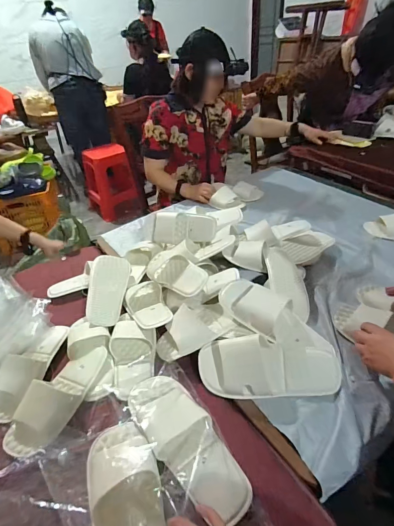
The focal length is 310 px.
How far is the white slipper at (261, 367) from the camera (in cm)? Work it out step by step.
Edge pixels: (198, 367), (340, 367)
True size across the line of sight ~ 28.9 cm
Size in pixels = 340 - 198 = 142 px
Depth = focal length * true size / size in pixels = 310 * 28.9 / 142 = 63.1 cm
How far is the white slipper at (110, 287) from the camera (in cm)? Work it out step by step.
Edge pixels: (113, 256), (101, 326)
True size across the line of sight ~ 18.4 cm
Size in pixels = sqrt((113 - 101)**2 + (326 - 256)**2) = 71 px
Depth = focal length * true size / size in pixels = 310 * 18.4 / 71 = 80.3 cm
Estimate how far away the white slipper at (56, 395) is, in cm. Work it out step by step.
Edge pixels: (96, 347), (20, 458)
True size across the line of sight ~ 26.3 cm
Size in pixels = sqrt((96 - 20)**2 + (458 - 347)**2) = 135 px
Depth = focal length * true size / size in pixels = 310 * 26.3 / 135 = 60.4 cm
